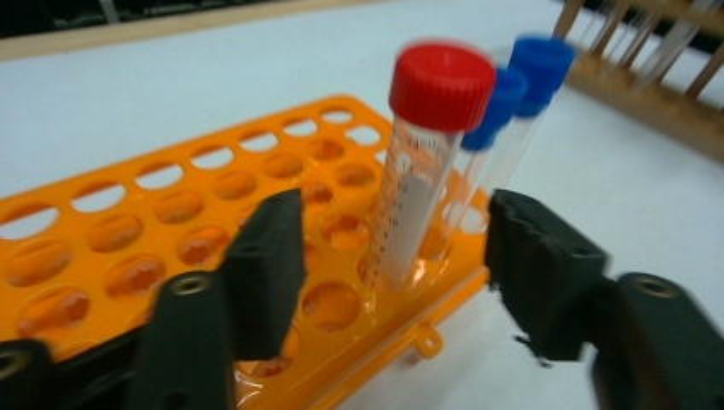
<question>Is the red cap at (443, 81)'s width under 40 mm?
A) No
B) Yes</question>
<answer>B</answer>
<question>What is the depth value of the orange plastic rack at (132, 224)?
A) 537 mm
B) 137 mm
C) 272 mm
D) 1060 mm</question>
<answer>B</answer>
